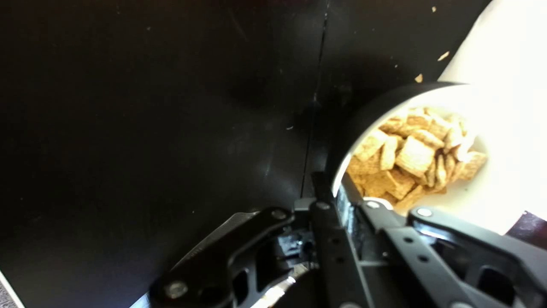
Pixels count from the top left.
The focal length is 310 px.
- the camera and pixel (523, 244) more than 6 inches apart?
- Nope
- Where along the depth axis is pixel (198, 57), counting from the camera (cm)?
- 18.7 centimeters
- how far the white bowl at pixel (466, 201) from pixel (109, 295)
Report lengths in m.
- 0.290 meters
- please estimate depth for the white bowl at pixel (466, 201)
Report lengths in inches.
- 8.0 inches
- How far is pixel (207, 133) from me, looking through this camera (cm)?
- 20.9 centimeters
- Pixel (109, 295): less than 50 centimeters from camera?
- Yep
